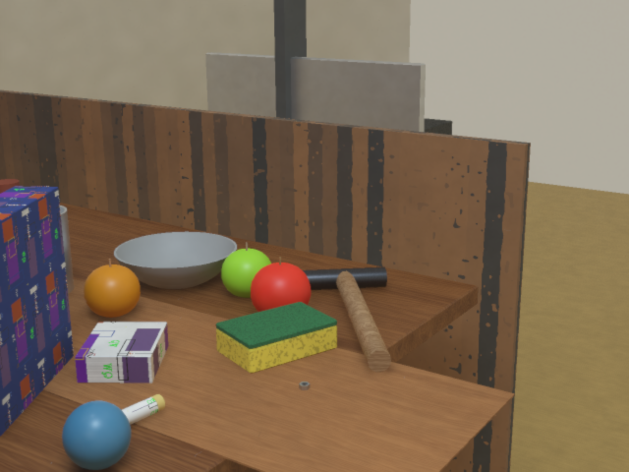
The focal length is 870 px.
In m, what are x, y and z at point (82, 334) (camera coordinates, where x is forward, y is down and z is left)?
(1.015, 0.115, 0.270)

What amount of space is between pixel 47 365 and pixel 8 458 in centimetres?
14.5

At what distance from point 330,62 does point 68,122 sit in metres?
1.097

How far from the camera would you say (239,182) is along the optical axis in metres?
1.521

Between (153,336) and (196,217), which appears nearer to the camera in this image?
(153,336)

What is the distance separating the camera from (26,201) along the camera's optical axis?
0.844m

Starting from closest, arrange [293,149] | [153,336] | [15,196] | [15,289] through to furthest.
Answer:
[15,289] < [15,196] < [153,336] < [293,149]

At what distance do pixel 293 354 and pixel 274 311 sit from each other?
0.072 metres

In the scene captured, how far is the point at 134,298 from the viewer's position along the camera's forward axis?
3.453ft

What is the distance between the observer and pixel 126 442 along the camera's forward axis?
2.393ft

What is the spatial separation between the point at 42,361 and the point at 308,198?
654 millimetres

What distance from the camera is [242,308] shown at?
1098 millimetres

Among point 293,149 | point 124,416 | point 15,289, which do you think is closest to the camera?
point 124,416

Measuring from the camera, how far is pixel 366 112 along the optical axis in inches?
102.97

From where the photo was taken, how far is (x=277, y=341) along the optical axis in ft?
3.018

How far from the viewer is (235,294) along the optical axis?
1122 mm

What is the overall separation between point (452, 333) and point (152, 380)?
593 millimetres

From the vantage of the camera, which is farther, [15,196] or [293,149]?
[293,149]

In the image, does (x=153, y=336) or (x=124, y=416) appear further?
(x=153, y=336)

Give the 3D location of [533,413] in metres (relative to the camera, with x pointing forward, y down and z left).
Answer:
(2.556, 0.519, -0.640)

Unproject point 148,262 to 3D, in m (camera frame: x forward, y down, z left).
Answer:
(1.234, 0.037, 0.234)

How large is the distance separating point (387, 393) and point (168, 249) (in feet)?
1.651

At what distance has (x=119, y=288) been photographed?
40.82 inches
